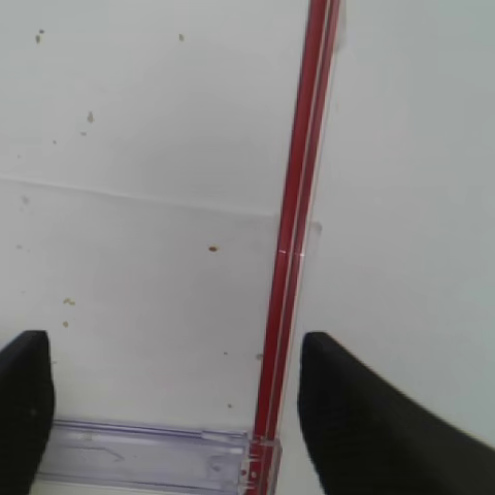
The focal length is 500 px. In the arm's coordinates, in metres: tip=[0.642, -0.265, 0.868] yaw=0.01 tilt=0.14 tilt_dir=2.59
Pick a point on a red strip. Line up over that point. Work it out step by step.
Red strip: at (285, 281)
Where the gripper would land: (202, 243)
Gap right in the picture: about 0.036 m
Gap up in the picture: about -0.016 m
Picture right, in the arm's axes = (cos(yaw), sin(yaw)) = (cos(0.01), sin(0.01)) = (1.000, 0.010)
Picture up, in the arm's axes = (-sin(yaw), cos(yaw)) = (-0.010, 1.000)
Move = gap right * picture right + gap up * picture up = 0.036 * (1.000, 0.010) + (-0.016) * (-0.010, 1.000) = (0.036, -0.016) m
New position = tip + move = (0.642, -0.265) + (0.036, -0.016) = (0.678, -0.281) m
Length of the move = sqrt(0.036^2 + (-0.016)^2) = 0.039 m
Lined up to begin with (within 0.02 m)? 0.039 >= 0.02, so no
